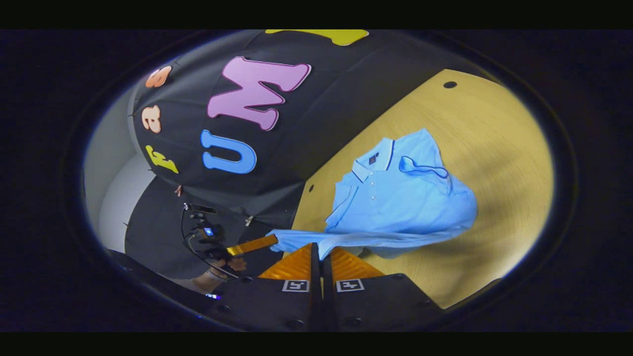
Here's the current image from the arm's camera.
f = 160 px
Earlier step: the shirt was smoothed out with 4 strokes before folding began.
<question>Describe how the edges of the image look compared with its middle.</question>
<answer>The edges are black and heavily vignetted, while the round middle area is lit and visible.</answer>
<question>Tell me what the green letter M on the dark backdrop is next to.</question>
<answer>The M is purple, not green; it's next to a blue U.</answer>
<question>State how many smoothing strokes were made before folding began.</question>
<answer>The shirt was smoothed with 4 strokes.</answer>
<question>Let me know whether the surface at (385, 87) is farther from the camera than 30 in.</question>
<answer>no</answer>
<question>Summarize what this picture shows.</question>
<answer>A gripper is at a light blue collared shirt on a wooden table, with another gripper at the left and colorful letters on a dark backdrop behind.</answer>
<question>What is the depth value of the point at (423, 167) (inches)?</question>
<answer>10.2 in</answer>
